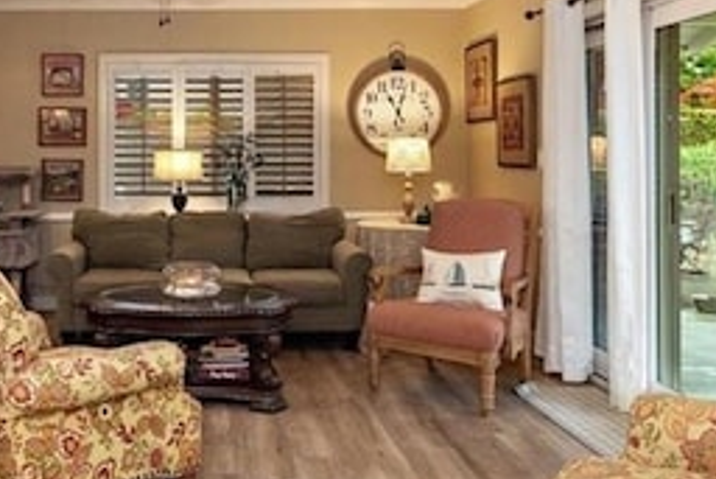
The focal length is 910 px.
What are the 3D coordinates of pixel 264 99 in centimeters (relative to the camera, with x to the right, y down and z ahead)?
(-76, -112, 715)

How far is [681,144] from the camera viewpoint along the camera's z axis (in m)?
4.67

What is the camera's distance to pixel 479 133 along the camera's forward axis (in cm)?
704

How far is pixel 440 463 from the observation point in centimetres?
396

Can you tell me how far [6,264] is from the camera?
629cm

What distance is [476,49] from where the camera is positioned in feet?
22.8

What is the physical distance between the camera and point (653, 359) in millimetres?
4832

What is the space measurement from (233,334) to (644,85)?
2.31 meters

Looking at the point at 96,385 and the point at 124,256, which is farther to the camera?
the point at 124,256

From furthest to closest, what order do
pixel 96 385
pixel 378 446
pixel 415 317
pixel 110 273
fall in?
pixel 110 273
pixel 415 317
pixel 378 446
pixel 96 385

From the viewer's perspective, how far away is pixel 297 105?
719 centimetres

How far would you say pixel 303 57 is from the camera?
23.4 ft

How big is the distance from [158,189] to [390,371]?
8.61 ft

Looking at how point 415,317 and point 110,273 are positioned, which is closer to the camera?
point 415,317

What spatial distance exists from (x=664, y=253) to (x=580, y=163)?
0.71 m

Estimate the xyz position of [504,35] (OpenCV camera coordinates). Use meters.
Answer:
(0.99, -1.43, 6.43)

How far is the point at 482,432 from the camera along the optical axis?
14.5ft

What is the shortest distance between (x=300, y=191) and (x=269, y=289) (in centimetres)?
205

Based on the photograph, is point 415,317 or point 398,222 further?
point 398,222

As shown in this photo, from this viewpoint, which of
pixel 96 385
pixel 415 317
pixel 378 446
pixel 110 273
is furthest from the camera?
pixel 110 273

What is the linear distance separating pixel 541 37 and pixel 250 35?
237 centimetres

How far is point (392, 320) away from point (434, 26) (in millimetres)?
3191

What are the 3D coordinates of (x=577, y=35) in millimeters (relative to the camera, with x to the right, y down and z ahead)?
(1210, -1167, 5300)
